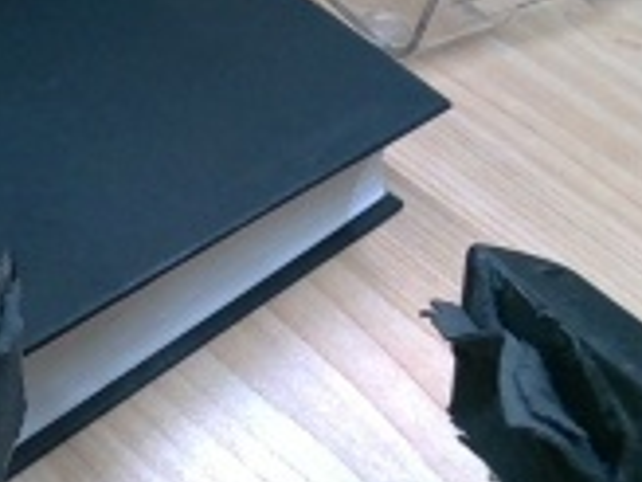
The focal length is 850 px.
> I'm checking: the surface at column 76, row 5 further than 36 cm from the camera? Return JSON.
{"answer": false}
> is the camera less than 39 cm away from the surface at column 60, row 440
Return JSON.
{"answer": true}
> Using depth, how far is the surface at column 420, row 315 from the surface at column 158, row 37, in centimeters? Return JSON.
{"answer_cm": 8.8}
